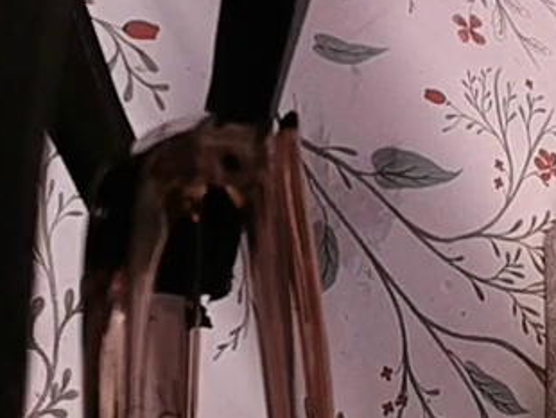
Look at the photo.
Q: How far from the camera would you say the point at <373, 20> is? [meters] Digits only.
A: 0.207
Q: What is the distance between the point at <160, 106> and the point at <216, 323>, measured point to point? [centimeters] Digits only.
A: 6.7
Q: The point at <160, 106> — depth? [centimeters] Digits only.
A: 18.1
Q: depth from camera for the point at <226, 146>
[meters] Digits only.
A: 0.087
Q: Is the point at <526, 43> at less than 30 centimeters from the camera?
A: Yes.
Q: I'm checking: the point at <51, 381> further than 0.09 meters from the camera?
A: Yes.
